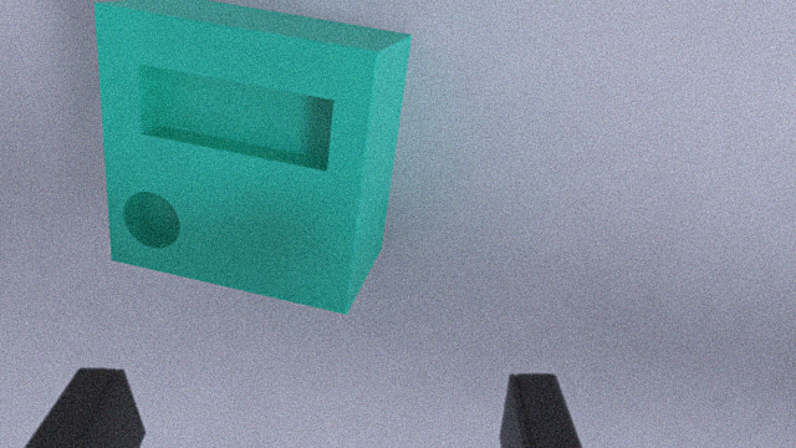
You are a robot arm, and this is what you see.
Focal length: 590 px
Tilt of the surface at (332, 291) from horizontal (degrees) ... 0 degrees
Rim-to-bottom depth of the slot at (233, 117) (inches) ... 0.4 inches
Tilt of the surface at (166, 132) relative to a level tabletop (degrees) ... 87 degrees
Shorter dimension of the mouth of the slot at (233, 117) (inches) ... 0.9 inches
